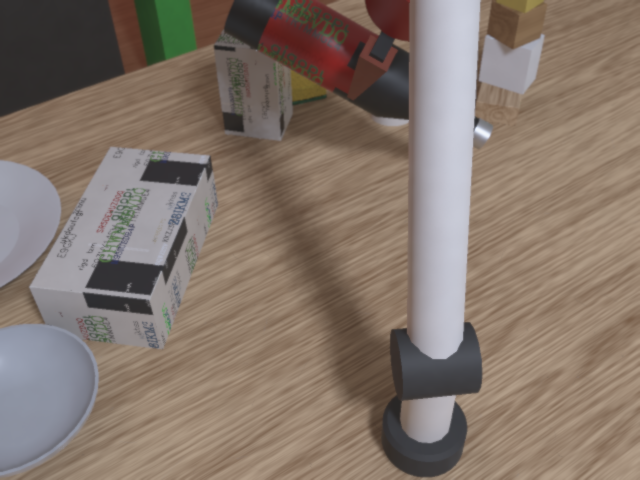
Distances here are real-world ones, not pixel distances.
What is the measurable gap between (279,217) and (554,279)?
31.5 cm

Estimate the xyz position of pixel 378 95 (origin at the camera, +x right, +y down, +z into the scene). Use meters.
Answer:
(0.061, -0.150, 0.776)

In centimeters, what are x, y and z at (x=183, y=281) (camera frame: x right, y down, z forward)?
(-14.4, 4.4, 78.7)

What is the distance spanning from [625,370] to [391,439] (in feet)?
0.823

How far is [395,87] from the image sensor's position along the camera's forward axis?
770 mm

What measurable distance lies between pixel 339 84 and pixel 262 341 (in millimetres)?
277

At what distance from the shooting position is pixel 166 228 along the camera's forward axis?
0.757m

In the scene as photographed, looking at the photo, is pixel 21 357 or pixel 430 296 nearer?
pixel 430 296

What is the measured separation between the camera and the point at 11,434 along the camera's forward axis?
2.212 ft

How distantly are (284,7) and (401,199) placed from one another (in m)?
0.268

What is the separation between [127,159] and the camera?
0.837 metres

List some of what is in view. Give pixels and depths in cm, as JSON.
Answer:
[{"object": "box", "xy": [252, 90], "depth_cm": 93.2}, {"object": "block", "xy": [510, 64], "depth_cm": 97.7}]

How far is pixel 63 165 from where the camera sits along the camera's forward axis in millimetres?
952

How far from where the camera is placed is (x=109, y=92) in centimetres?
106.7

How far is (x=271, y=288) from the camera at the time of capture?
2.618 feet

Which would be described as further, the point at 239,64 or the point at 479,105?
the point at 479,105

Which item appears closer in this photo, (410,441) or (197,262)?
(410,441)

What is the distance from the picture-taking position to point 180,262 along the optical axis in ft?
2.527
